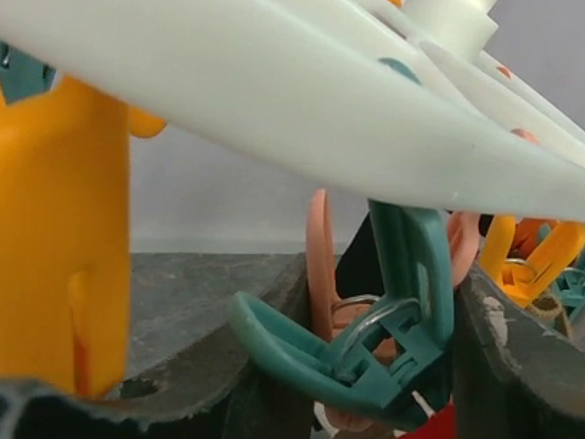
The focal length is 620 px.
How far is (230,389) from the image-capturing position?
0.075m

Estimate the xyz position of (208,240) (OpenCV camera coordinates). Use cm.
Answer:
(-8.7, 2.2, 69.8)

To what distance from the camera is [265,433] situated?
0.086 m

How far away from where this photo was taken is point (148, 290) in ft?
2.102

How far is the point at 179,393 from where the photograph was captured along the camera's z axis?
75 millimetres

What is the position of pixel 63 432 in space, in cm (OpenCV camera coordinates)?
(-1.4, 1.3, 4.2)

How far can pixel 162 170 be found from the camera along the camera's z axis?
63.0cm

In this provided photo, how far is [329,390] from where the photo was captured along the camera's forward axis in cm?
10.7

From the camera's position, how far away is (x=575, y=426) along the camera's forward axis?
47 millimetres

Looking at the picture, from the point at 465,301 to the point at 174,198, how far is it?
1.869 feet

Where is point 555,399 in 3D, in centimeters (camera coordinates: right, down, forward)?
(2.7, 1.9, 6.2)

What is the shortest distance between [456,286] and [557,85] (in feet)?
1.965

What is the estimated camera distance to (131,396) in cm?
7.6

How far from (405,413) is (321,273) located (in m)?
0.032

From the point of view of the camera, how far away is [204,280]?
66.5 centimetres
